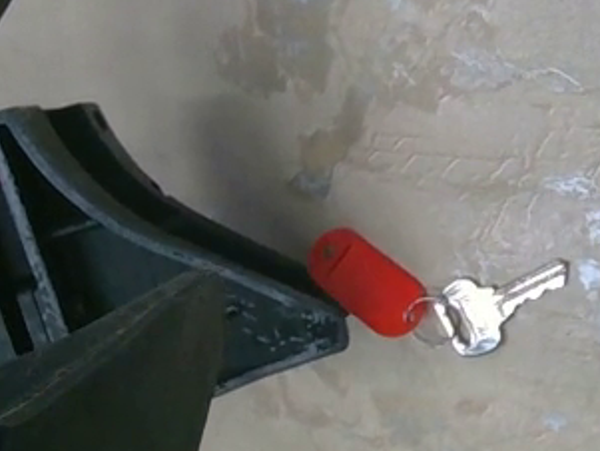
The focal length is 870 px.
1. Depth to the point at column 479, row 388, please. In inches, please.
11.3 in
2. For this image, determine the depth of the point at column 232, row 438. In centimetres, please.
39.7 cm
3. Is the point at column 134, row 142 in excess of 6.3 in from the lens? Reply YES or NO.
YES
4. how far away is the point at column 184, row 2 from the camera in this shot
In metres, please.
0.343 m
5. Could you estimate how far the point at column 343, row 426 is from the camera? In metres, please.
0.342 m
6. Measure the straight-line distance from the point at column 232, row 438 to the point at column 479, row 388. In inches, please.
5.7 in
